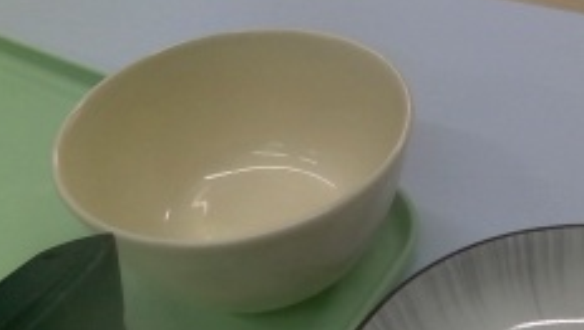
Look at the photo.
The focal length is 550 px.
1. Guess how far the spot at pixel (255,295) is from the lens. Answer in cm. Just the number.
17.1
2. From the camera's point of view, how much farther is the spot at pixel (16,134) than the spot at pixel (391,318), in cm? Just the number.
15.0
3. Am I right that the spot at pixel (477,323) is closer to the camera than the spot at pixel (522,26), or not?
yep
4. Tell me the distance from the camera to the spot at pixel (69,107). Answer in cm. Just the number.
33.0
